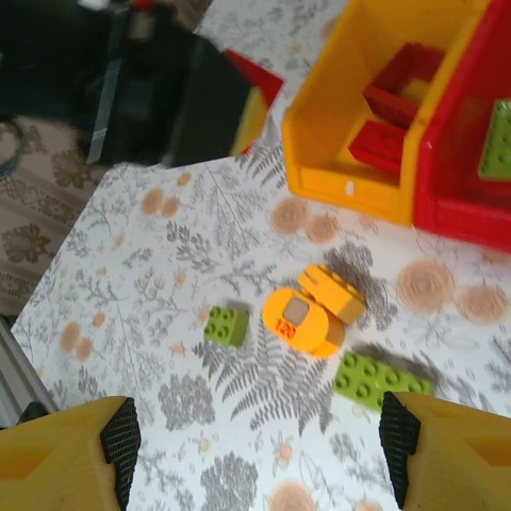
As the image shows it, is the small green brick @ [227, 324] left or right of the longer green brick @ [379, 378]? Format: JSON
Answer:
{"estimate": "left"}
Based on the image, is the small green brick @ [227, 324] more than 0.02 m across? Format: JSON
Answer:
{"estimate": true}
